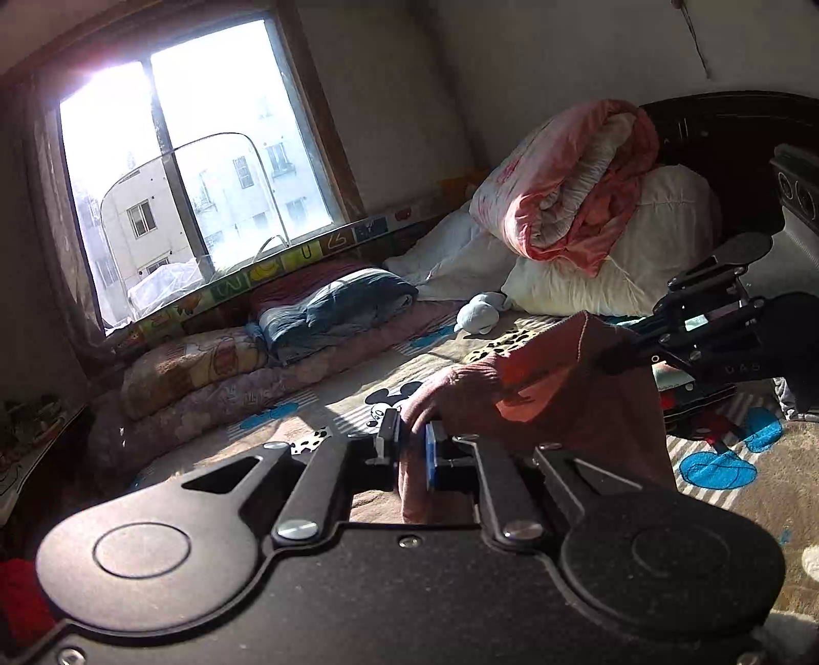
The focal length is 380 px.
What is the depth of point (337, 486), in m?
0.076
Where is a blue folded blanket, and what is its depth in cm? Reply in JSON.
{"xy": [338, 307], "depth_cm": 129.2}
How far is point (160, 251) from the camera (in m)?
1.408
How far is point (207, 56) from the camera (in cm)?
130.1
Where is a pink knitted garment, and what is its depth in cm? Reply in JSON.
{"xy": [574, 404], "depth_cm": 18.5}
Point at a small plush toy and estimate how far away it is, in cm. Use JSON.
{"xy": [479, 315], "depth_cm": 113.3}
